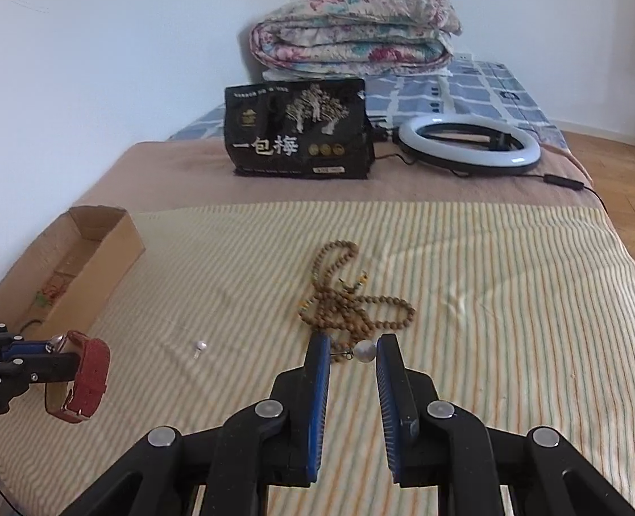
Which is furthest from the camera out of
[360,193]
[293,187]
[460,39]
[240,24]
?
[460,39]

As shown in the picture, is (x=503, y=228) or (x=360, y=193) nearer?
(x=503, y=228)

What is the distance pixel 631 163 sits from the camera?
108.3 centimetres

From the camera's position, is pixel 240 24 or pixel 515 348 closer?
pixel 515 348

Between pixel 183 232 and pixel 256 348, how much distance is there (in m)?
0.240

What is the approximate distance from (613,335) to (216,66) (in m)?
1.249

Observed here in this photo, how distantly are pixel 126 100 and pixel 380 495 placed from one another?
93.3 cm

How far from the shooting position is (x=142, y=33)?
0.704 m

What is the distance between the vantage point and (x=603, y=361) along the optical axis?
0.732ft

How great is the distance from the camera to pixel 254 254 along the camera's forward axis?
407 mm

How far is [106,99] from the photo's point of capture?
26.28 inches

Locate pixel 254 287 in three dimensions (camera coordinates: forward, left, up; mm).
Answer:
(363, 66, -31)

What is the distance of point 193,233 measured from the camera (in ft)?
1.519

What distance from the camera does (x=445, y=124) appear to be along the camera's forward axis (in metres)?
0.618

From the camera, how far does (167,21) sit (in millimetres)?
770

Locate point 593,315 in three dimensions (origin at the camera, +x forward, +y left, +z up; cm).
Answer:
(25.9, -26.6, -5.8)

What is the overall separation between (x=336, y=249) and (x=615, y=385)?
0.320 m
